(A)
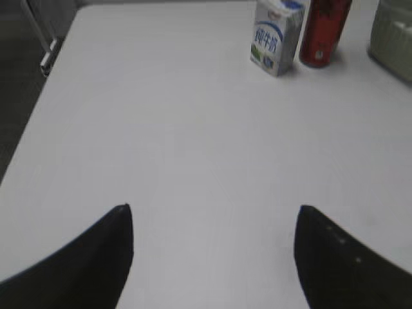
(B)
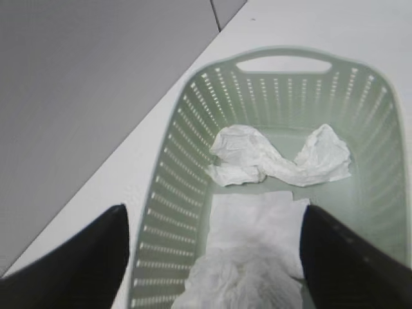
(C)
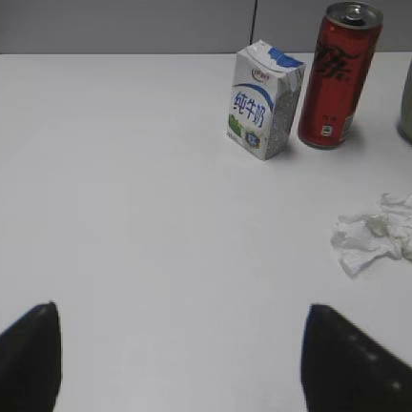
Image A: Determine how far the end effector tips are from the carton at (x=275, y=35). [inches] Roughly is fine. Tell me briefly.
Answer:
Distance from the fingertips to the carton at (x=275, y=35): 16 inches.
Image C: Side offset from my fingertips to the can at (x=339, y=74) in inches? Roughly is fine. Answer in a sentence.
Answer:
The left/right gap between the gripper fingers and the can at (x=339, y=74) measures 6 inches right.
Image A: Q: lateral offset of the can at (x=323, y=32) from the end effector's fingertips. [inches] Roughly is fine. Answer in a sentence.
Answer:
Centering the tool tip on the can at (x=323, y=32) calls for a sideways translation of 7 inches right.
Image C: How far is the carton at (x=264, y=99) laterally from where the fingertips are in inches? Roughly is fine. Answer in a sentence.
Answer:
The side-to-side move that centers the gripper on the carton at (x=264, y=99) is 3 inches right.
